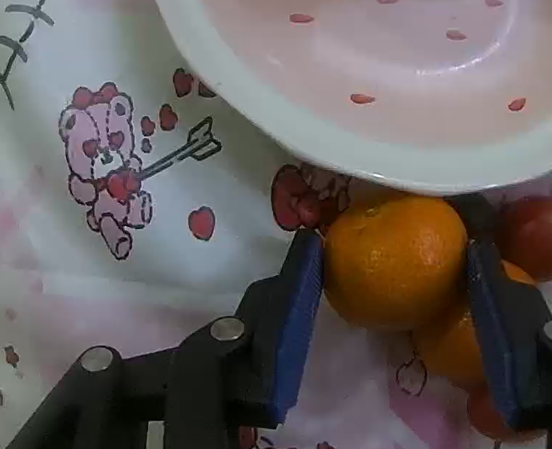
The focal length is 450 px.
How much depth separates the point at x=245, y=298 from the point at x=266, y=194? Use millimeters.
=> 42mm.
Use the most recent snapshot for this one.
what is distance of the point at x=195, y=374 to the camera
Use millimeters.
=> 75mm.
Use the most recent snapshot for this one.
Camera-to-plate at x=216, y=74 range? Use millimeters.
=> 117mm.
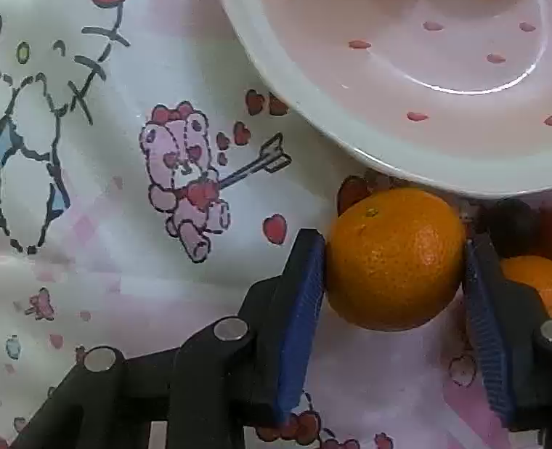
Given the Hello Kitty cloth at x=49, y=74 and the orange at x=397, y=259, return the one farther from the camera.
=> The Hello Kitty cloth.
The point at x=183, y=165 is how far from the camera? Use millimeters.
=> 146mm.
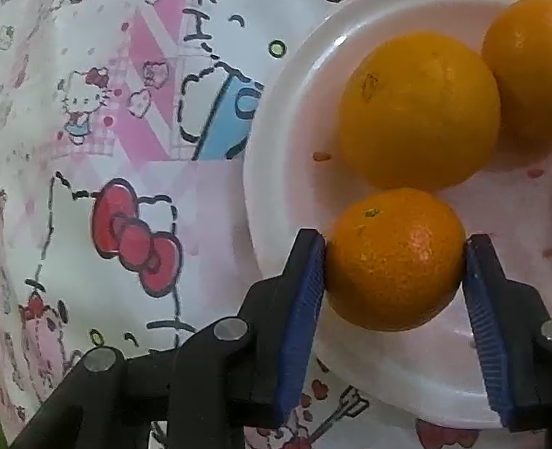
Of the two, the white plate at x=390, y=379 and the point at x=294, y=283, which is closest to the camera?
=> The point at x=294, y=283.
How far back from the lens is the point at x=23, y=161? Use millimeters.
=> 200mm.
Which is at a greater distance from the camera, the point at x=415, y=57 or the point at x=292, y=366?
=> The point at x=415, y=57.
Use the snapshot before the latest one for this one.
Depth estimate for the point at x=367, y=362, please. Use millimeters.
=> 151mm.
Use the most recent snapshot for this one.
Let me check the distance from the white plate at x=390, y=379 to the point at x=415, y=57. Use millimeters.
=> 112mm.
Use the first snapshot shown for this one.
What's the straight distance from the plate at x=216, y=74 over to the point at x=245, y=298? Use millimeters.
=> 60mm.
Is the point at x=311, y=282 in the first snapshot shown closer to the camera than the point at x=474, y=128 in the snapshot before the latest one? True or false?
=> True.
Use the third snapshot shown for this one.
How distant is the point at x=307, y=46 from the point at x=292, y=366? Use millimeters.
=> 136mm.
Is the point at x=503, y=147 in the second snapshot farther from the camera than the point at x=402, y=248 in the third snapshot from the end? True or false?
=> True.
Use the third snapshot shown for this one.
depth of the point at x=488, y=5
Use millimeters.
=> 172mm.
